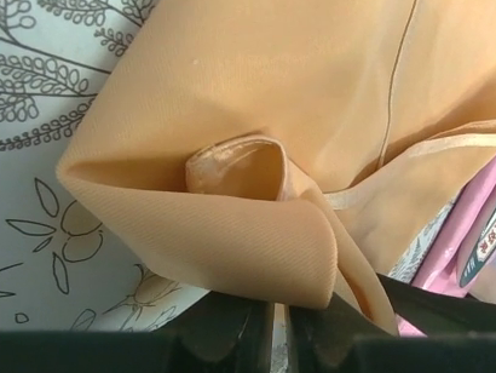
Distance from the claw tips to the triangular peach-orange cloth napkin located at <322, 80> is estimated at 5.4 centimeters.
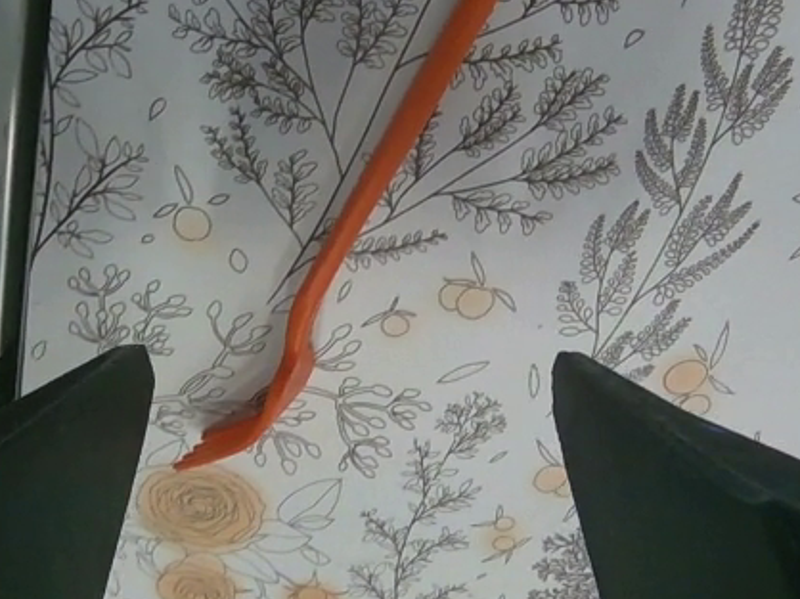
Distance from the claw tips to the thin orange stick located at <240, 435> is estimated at 6.6 centimeters.
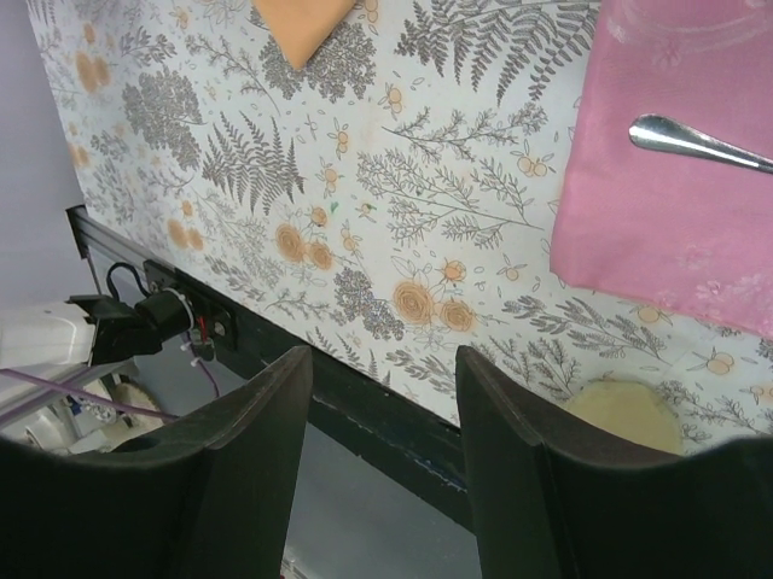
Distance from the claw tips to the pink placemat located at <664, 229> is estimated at 19.6 centimeters.
